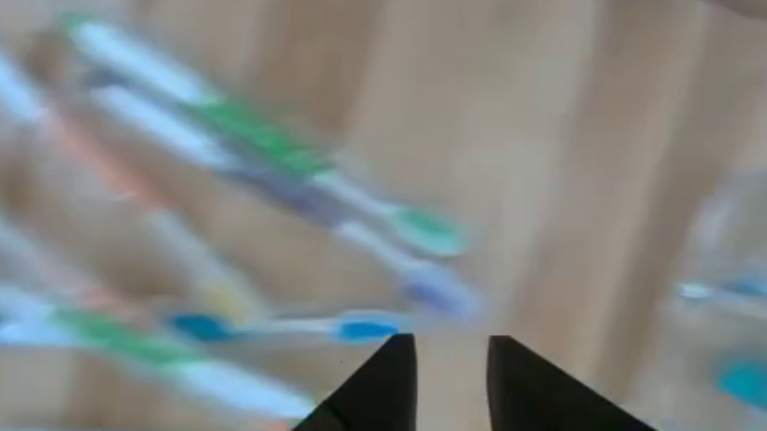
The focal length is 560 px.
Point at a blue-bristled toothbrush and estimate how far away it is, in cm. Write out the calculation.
Pixel: (435, 287)
Opposite edges: (91, 82), (478, 312)
Size in pixels = √((478 - 91)² + (312 - 82)²) = 450 px
Real size ≈ 19.3 cm
Distance from the camera = focal length × real size / size in pixels = 560 × 19.3 / 450 = 24.0 cm
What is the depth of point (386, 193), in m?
0.24
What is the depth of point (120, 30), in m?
0.23
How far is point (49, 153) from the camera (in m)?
0.24
